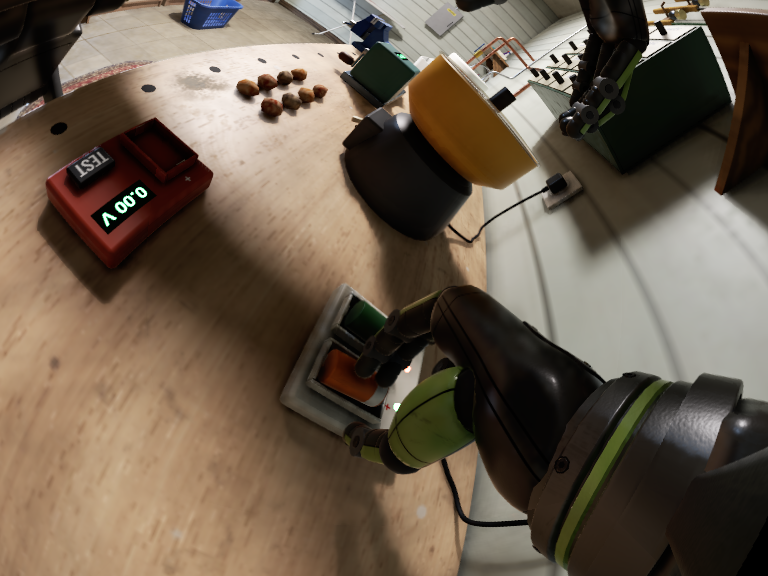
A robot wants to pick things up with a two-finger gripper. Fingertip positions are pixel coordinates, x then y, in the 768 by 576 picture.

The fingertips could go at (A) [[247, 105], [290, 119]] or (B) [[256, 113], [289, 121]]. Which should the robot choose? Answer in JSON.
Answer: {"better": "A", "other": "slips"}

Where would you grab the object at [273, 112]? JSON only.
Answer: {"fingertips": [[252, 107], [285, 113]]}

